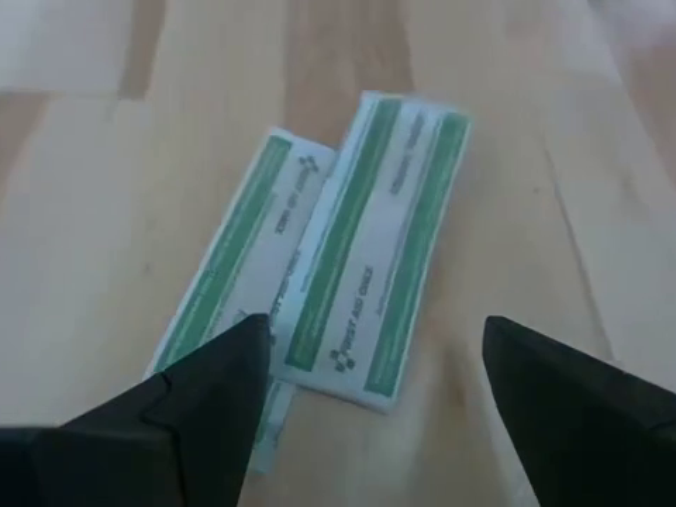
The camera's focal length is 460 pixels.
- What's the camera's distance to point (x=173, y=293)?
- ~115mm
- Depth estimate for point (x=576, y=33), please.
- ~191mm
- Work out how far point (x=173, y=293) is from point (x=86, y=389).
- ~29mm
